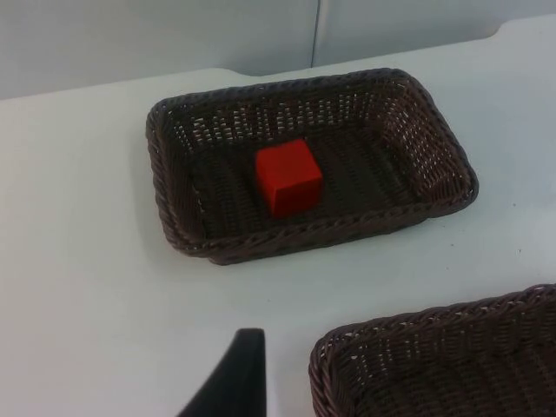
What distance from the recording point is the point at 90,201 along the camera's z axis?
54.8 centimetres

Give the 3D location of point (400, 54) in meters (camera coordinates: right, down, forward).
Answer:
(0.159, -0.217, 0.711)

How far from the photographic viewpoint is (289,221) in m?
0.527

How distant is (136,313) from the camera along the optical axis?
48.0 cm

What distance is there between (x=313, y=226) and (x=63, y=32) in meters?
0.354

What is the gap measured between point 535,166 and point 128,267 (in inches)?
17.95

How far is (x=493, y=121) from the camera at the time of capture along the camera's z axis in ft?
2.120

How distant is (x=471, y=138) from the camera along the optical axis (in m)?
0.627

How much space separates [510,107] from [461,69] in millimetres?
82

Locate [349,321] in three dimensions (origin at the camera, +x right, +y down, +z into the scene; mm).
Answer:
(62, 95, 486)

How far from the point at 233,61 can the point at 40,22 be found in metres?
0.224

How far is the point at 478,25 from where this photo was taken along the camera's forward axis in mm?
763

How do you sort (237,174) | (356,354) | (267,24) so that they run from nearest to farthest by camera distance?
1. (356,354)
2. (237,174)
3. (267,24)

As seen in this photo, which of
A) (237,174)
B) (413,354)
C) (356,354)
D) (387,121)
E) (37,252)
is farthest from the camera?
(387,121)

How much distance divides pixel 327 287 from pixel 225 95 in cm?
22.1

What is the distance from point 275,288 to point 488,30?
0.532 metres

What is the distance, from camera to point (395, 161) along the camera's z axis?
0.581 m

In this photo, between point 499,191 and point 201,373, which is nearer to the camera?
point 201,373

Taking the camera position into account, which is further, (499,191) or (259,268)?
(499,191)

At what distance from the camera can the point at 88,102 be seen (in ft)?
2.067

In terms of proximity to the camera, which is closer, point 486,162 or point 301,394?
point 301,394

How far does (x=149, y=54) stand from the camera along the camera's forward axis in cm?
63.4

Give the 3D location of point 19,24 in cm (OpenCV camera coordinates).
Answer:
(-27.1, -20.0, 55.7)
